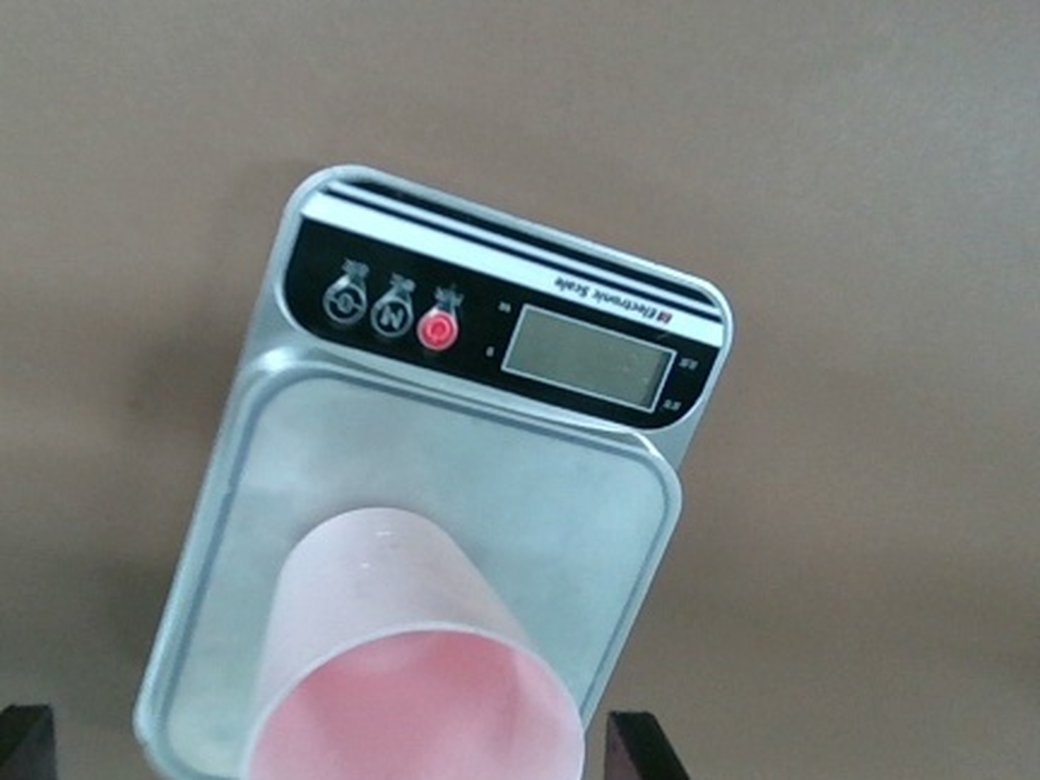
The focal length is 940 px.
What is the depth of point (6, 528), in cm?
29.8
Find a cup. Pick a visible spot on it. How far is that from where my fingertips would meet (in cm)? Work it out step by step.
Where the fingertips would meet: at (334, 731), depth ≈ 16.4 cm
Cup: at (441, 776), depth ≈ 23.3 cm
Forward = object depth − fingertip depth = 23.3 − 16.4 = 6.9 cm
Right of the fingertips ≈ 2.3 cm
Down from the fingertips ≈ 3.8 cm
Straight-line distance = √(forward² + right² + down²) = √(6.9² + 2.3² + 3.8²) = 8.2 cm
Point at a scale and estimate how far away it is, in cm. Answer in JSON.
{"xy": [468, 367], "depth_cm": 28.8}
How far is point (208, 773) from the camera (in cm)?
30.1
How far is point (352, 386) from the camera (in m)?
0.27
